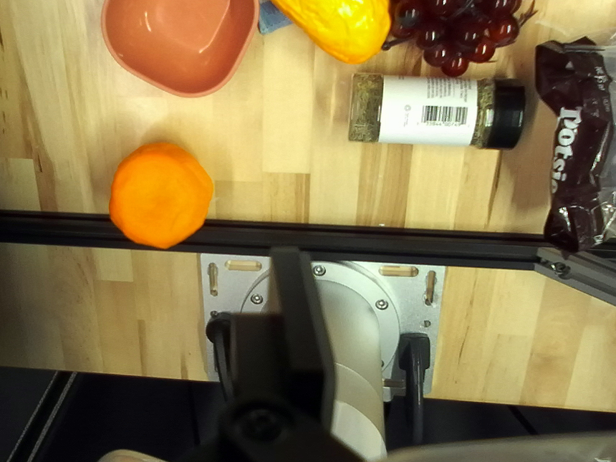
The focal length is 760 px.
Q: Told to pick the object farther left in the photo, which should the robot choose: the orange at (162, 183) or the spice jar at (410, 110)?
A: The orange.
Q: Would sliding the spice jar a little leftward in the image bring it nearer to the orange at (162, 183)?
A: Yes.
